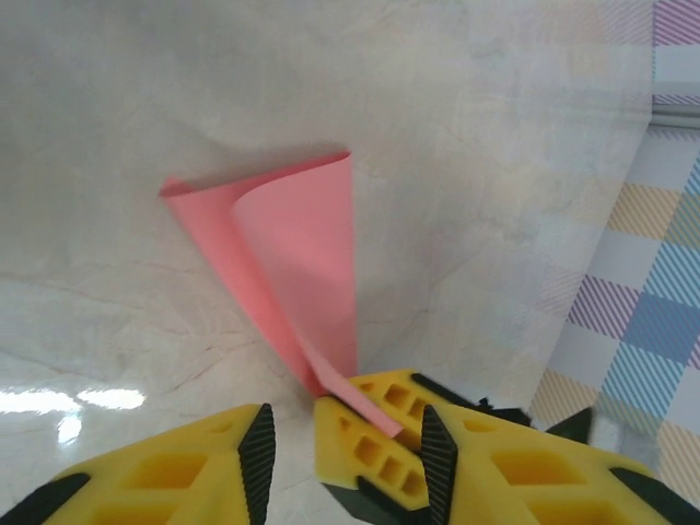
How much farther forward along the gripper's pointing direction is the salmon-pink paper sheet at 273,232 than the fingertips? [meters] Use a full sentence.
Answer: For the fingertips to be even with the salmon-pink paper sheet at 273,232, the arm must advance 0.095 m.
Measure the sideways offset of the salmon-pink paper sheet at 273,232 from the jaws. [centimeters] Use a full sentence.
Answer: The side offset from the fingertips to the salmon-pink paper sheet at 273,232 works out to 2.9 cm left.
